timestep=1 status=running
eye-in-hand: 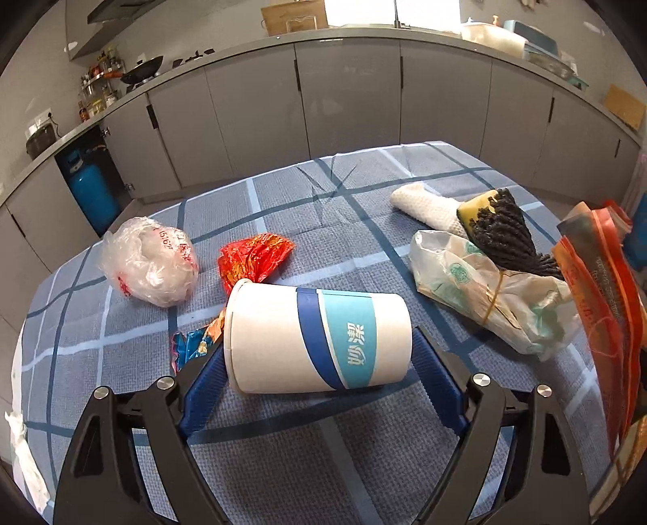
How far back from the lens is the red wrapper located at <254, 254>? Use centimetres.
approximately 18.9 cm

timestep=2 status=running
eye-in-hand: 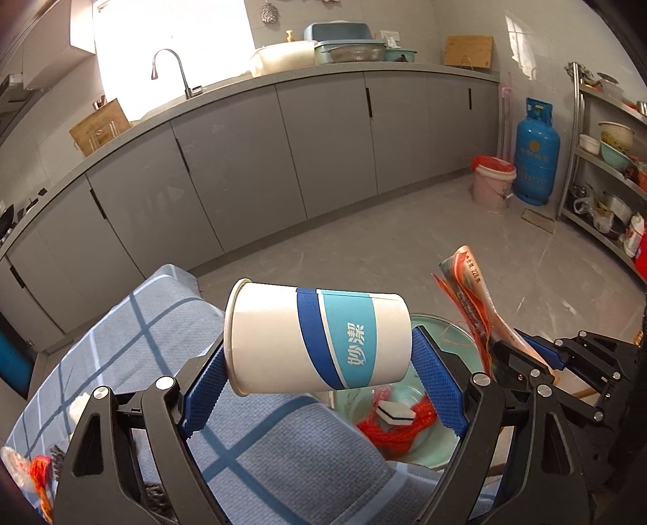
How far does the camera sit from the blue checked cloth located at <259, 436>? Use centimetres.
approximately 16.1 cm

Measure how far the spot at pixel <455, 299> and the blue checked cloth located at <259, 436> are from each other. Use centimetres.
approximately 19.9 cm

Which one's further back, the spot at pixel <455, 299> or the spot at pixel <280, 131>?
the spot at pixel <280, 131>

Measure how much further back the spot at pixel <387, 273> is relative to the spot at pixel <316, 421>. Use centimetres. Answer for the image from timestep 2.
approximately 79.7 cm

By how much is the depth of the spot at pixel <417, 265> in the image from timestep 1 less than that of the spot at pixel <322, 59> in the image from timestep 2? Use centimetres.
74.2 cm

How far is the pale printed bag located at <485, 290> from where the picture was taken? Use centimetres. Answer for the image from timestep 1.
approximately 13.9 cm

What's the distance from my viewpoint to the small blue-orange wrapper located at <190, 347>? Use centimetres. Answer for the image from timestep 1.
approximately 14.7 cm

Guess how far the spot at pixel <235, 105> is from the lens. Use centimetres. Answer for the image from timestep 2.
approximately 76.9 cm

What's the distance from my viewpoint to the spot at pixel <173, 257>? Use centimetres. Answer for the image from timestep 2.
approximately 101.3 cm

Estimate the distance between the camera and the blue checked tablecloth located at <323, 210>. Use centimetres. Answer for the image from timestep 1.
approximately 26.7 cm

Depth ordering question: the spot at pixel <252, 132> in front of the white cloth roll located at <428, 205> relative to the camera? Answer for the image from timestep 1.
nope

